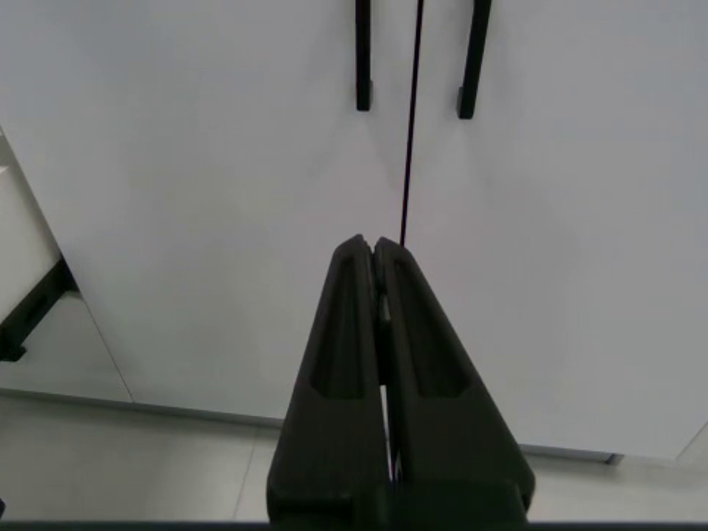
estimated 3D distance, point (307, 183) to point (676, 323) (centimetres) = 37.6
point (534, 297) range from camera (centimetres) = 47.1
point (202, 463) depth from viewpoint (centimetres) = 73.6
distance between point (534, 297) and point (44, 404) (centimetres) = 81.2
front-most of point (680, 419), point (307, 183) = point (307, 183)
